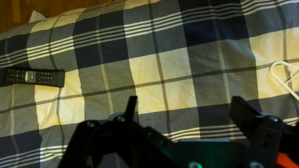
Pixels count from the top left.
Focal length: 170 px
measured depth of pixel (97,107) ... 19 inches
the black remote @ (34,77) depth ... 20 inches
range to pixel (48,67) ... 21 inches
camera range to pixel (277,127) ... 4 inches
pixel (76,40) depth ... 20 inches
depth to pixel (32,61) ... 21 inches
